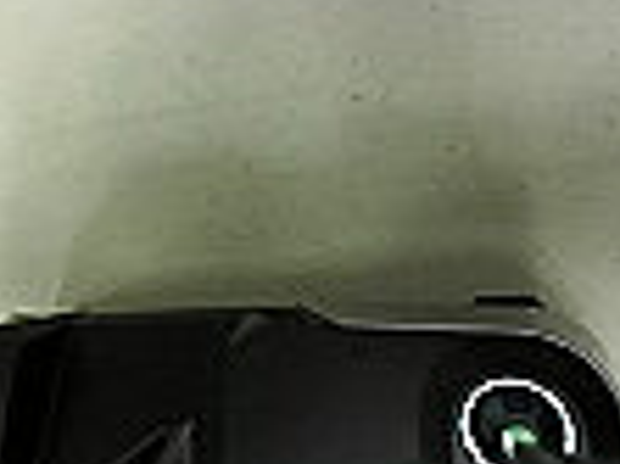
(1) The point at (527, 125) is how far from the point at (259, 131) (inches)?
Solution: Straight line: 12.9 in.
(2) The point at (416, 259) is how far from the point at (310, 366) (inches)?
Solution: Straight line: 12.1 in.
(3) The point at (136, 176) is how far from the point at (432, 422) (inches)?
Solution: Straight line: 22.8 in.
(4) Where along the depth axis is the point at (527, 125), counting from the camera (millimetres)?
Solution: Looks like 591 mm.
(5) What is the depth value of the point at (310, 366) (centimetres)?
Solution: 32.1 cm or so.
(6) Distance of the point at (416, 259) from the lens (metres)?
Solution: It's about 0.597 m away.
